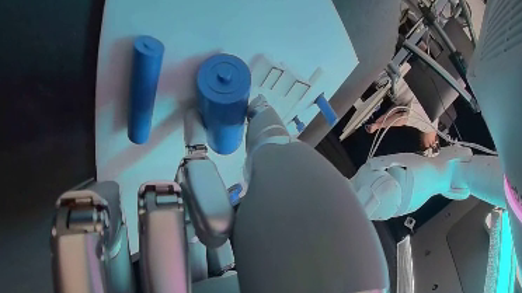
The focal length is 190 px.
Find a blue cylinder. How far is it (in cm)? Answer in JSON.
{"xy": [145, 87], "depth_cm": 8.4}
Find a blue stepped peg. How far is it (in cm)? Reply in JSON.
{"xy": [223, 97], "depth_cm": 10.5}
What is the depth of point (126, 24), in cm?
6.8
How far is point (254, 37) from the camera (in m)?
0.12
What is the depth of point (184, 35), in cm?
9.1
